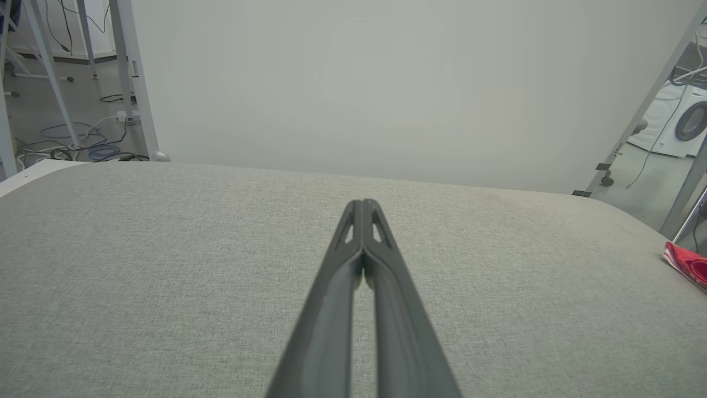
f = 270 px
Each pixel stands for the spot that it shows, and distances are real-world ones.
the spot at column 127, row 82 / the spot at column 248, row 57 distance	121.7cm
distance camera to the spot at column 280, row 167	70.5cm
the spot at column 127, row 82 depth estimate	131.6cm
estimated depth of the spot at column 478, row 181	74.1cm
camera-to-spot at column 106, row 47 distance	211.1cm
the spot at column 106, row 47 → the spot at column 358, row 344 length	306.6cm
farther target (the spot at column 358, row 344, the spot at column 248, row 57)	The spot at column 248, row 57
